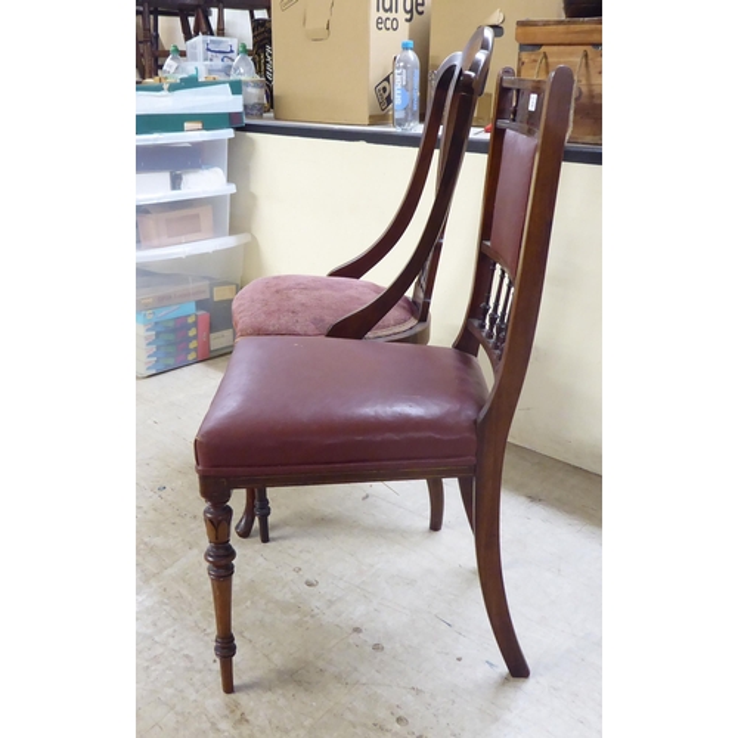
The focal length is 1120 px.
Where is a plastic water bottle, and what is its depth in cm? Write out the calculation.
Location: (406, 89)
Edges: (406, 130), (408, 42)
Size in the image = √((408 - 406)² + (130 - 42)²) = 88 px
Physical size ≈ 20.1 cm
Depth = focal length · physical size / size in the image = 1120 · 20.1 / 88 = 255.8 cm
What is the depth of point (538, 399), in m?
2.356
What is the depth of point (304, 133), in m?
2.693
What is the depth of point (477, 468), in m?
1.696
